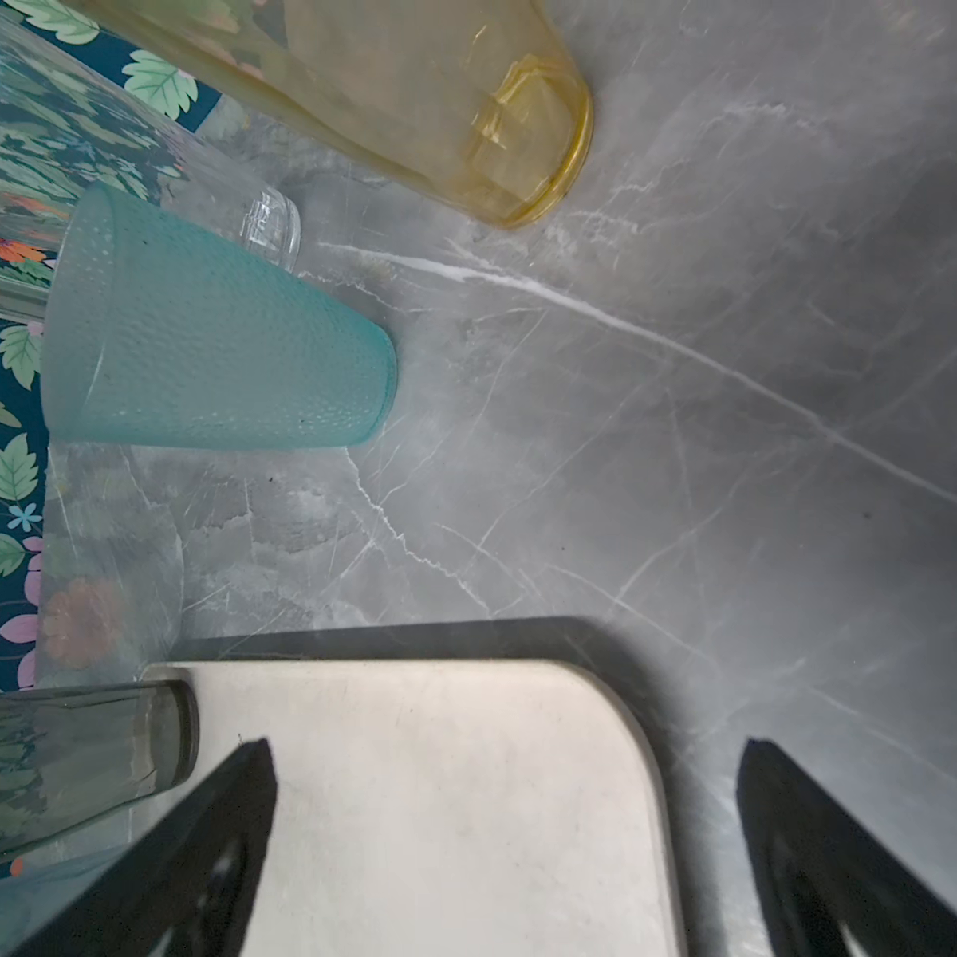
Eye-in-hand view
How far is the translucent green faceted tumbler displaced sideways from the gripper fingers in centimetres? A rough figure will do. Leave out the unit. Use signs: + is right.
-10

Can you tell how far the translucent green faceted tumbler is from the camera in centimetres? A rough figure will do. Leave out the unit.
17

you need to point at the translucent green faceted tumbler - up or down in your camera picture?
up

